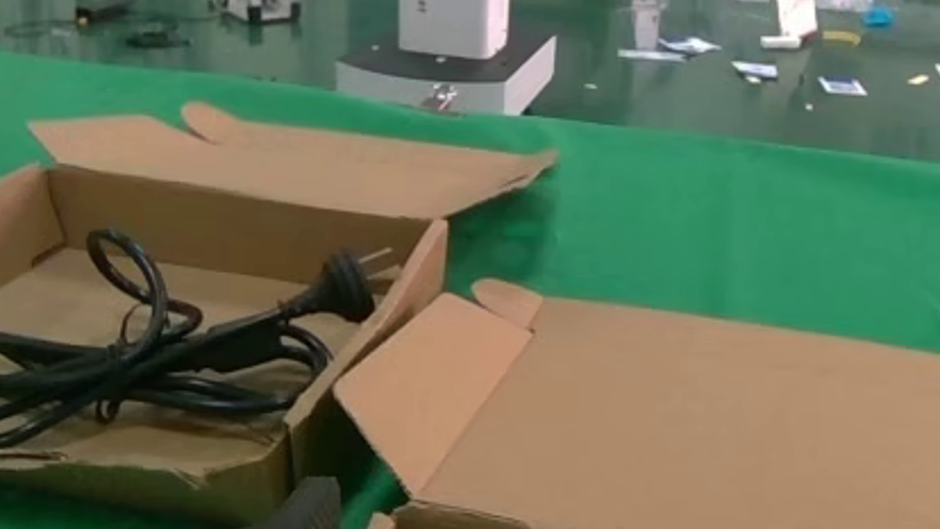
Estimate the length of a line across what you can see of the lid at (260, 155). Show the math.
Real span ≈ 31.4 cm
Edges: (33, 124), (509, 190)
Apparent span = √((509 − 33)² + (190 − 124)²) = 481 px
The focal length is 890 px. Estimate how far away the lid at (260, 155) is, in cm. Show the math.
Distance = focal length × real span ÷ apparent span = 890 × 31.4 ÷ 481 = 58.1 cm
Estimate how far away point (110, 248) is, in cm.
52.4
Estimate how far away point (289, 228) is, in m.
0.506
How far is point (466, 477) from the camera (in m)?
0.307
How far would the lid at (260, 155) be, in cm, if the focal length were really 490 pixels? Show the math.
Distance = focal length × real span ÷ apparent span = 490 × 31.4 ÷ 481 = 32.0 cm
